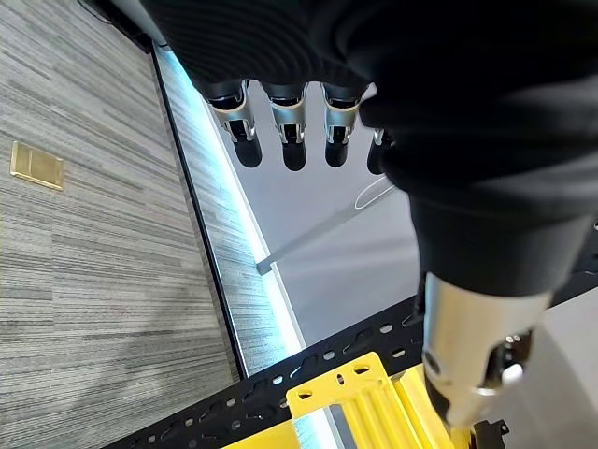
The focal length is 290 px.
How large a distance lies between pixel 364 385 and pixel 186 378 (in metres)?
0.72

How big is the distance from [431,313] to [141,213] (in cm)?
106.6

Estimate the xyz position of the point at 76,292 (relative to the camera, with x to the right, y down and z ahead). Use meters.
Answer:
(-0.527, 0.115, 0.672)

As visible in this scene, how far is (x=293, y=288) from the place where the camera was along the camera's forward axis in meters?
1.31

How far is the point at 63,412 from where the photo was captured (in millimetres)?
544

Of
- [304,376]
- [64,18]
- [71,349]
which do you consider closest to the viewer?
[304,376]

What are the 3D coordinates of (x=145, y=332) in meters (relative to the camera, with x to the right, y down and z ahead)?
(-0.421, 0.236, 0.767)

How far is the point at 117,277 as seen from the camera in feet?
2.56

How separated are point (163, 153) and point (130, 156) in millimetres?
193

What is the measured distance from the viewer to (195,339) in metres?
0.89

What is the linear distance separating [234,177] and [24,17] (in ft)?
3.04

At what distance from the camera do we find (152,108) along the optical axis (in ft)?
4.41

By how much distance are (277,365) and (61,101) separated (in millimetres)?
1114

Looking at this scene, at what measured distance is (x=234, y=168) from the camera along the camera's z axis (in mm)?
1592

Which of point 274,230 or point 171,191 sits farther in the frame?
point 274,230

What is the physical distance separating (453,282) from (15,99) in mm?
1157

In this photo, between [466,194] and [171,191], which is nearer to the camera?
[466,194]

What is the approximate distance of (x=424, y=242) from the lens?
0.206ft

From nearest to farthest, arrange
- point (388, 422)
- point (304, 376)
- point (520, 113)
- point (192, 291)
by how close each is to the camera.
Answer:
point (520, 113) → point (388, 422) → point (304, 376) → point (192, 291)

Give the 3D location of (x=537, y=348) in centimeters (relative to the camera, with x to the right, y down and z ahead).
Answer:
(68.2, 31.4, 87.0)

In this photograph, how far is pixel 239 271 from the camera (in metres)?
1.24

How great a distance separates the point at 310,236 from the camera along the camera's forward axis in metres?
1.33

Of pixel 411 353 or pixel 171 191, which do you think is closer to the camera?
pixel 411 353
